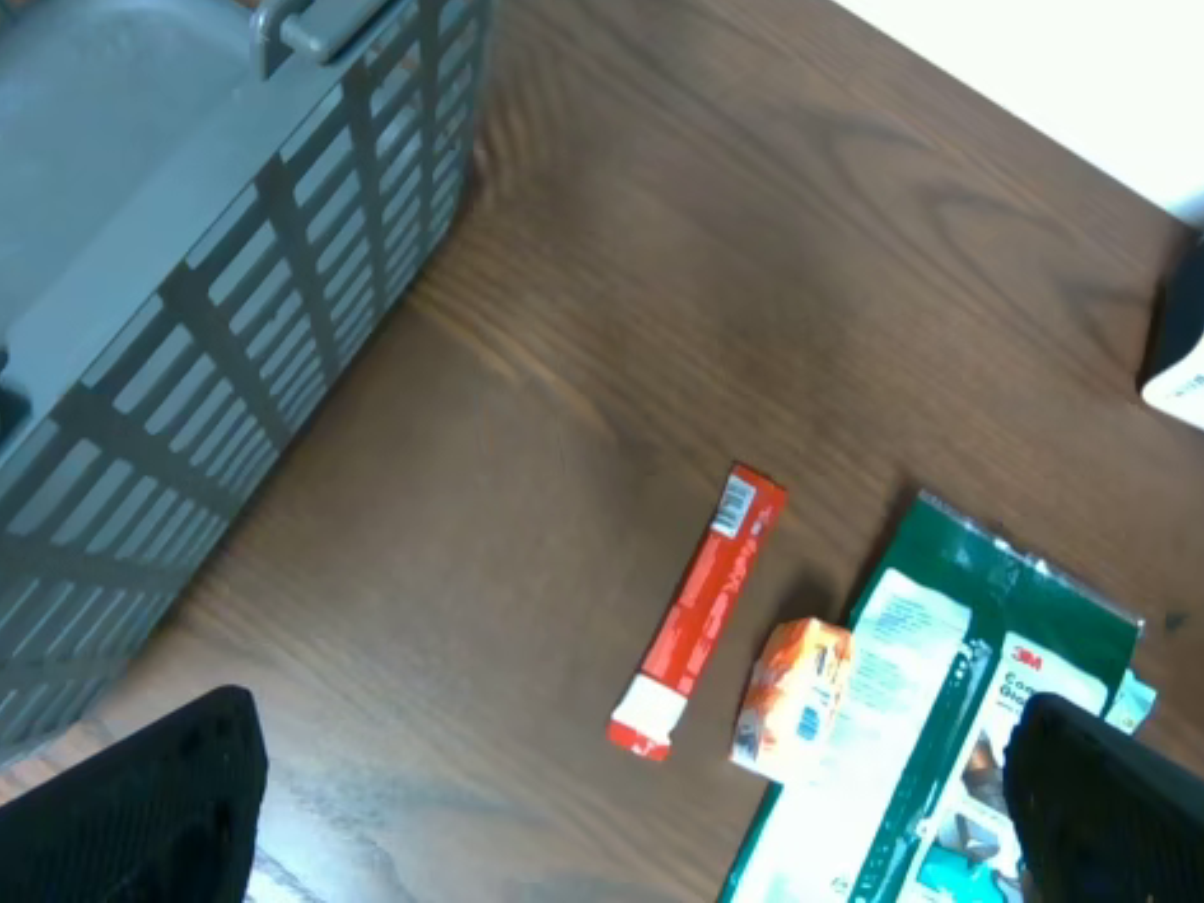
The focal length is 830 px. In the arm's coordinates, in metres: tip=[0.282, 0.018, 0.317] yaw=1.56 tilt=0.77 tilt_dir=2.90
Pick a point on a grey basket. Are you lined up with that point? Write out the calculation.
Grey basket: pixel (44, 484)
Spot straight below the gripper: (495, 698)
Error right in the image ≈ -0.123 m
Error up in the image ≈ 0.052 m
Image right, in the arm's axes = (cos(yaw), sin(yaw)) = (cos(1.56), sin(1.56)) = (0.011, 1.000)
Image up, in the arm's axes = (-sin(yaw), cos(yaw)) = (-1.000, 0.011)
Move = error right · image right + error up · image up = -0.123 · (0.011, 1.000) + 0.052 · (-1.000, 0.011) = (-0.053, -0.122) m
New position = tip + move = (0.282, 0.018) + (-0.053, -0.122) = (0.229, -0.104) m
Length of the move = √((-0.053)² + (-0.122)²) = 0.133 m
Lined up (within 0.02 m)? 0.133 ≥ 0.02, so no
